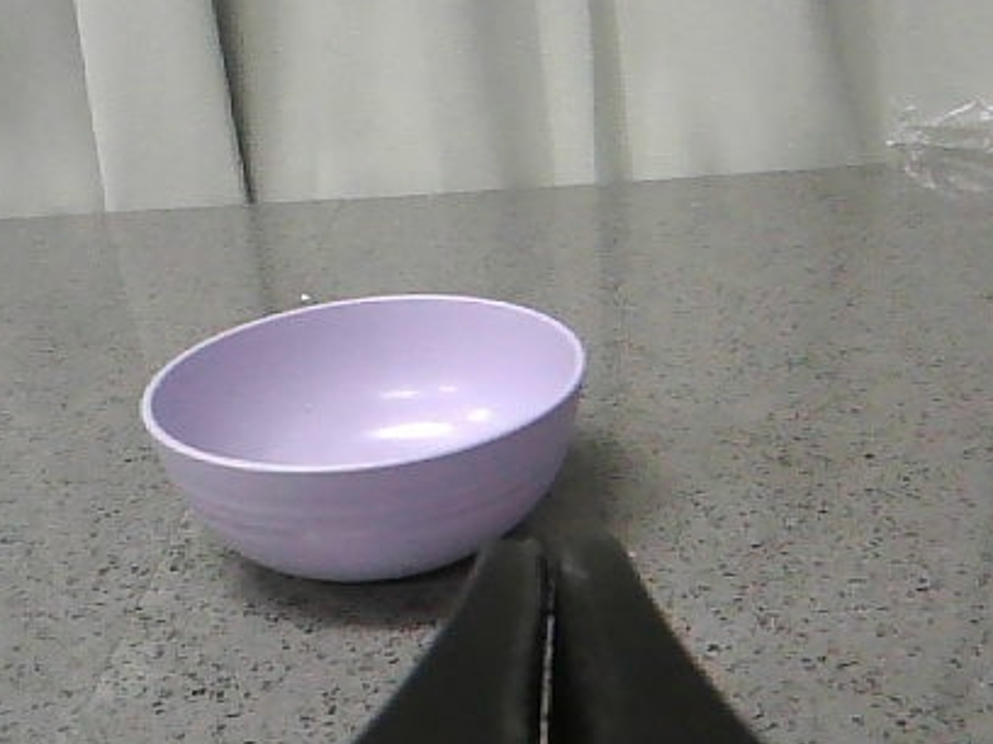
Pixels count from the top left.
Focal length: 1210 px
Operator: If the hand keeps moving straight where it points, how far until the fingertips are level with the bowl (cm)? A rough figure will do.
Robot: 28 cm.
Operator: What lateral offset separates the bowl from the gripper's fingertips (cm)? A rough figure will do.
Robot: Left by 7 cm.
